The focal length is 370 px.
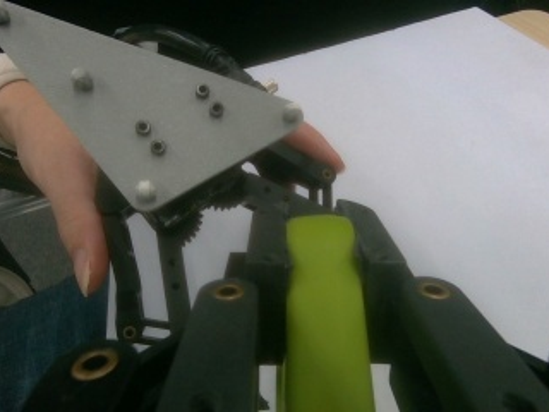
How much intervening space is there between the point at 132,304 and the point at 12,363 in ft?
0.772

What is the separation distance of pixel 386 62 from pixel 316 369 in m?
0.442

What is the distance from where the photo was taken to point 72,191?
15.2 cm

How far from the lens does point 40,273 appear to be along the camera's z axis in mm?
1204

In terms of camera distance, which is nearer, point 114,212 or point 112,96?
point 112,96

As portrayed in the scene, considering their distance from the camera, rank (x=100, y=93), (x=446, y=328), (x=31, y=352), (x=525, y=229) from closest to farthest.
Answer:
1. (x=446, y=328)
2. (x=100, y=93)
3. (x=525, y=229)
4. (x=31, y=352)

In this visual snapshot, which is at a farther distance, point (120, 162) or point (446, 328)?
point (120, 162)

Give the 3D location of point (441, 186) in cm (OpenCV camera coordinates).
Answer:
(14.0, -1.6, 30.9)

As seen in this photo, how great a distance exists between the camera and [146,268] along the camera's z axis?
29.8 cm

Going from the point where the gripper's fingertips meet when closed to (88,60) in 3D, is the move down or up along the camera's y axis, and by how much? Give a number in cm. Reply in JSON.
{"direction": "up", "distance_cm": 5.2}

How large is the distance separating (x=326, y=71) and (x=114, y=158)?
0.382 meters

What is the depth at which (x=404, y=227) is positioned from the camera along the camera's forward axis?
0.288 metres

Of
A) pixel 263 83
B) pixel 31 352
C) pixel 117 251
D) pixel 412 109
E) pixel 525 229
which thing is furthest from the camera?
pixel 263 83

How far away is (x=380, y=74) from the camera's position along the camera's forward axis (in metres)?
0.428

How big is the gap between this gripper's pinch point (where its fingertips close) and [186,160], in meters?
0.044

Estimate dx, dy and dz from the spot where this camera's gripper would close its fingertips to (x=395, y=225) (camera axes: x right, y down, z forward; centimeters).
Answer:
(8.5, 0.9, 17.8)

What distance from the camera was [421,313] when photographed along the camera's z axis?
0.216ft

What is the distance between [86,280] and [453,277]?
0.741ft

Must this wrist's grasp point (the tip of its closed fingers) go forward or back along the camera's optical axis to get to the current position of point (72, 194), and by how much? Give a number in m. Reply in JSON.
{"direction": "forward", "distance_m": 0.040}

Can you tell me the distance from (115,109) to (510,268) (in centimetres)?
26.2

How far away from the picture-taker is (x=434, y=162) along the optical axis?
1.075 feet

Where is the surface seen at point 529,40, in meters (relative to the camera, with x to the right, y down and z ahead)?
(0.300, -0.195, 0.432)

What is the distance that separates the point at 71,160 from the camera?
0.503ft

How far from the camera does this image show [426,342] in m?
0.061

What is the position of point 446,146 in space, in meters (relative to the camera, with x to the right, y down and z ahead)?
(0.158, -0.054, 0.338)

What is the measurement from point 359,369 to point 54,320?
0.347 meters

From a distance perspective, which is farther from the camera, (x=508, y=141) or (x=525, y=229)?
(x=508, y=141)
